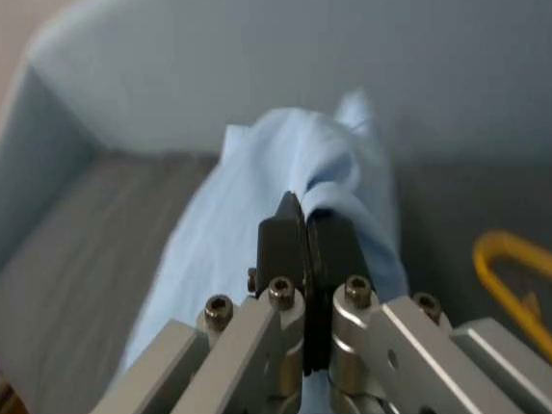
Less than 40 cm between the lens and the spot at x=20, y=370?
(a) Yes
(b) No
b
checking depth order, the spot at x=10, y=60 or the spot at x=547, y=218 nearer the camera?
(a) the spot at x=547, y=218
(b) the spot at x=10, y=60
a
So how far away from us is the spot at x=177, y=111 in this picture?
(a) 84.3 cm
(b) 43.5 cm
a
Determine whether the spot at x=531, y=219 is positioned farther from the camera than the spot at x=84, y=323.
(a) Yes
(b) No
b
please estimate depth for the spot at x=93, y=308
(a) 70.9 cm
(b) 101.0 cm
a
How much distance lies between the spot at x=531, y=219 and the spot at x=84, y=323, point to point?
(a) 165.2 cm
(b) 42.9 cm
(c) 324.0 cm
(d) 84.2 cm
d
